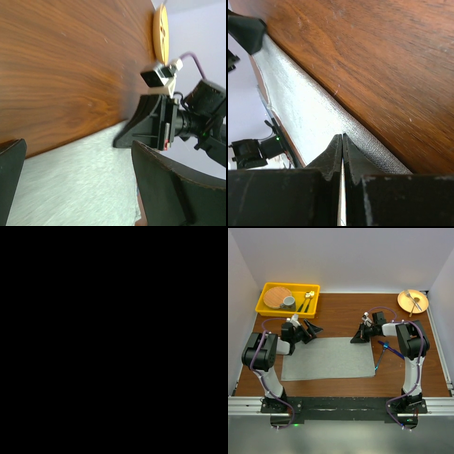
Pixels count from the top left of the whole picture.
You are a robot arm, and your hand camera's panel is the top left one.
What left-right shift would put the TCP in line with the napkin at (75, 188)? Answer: 6 millimetres left.
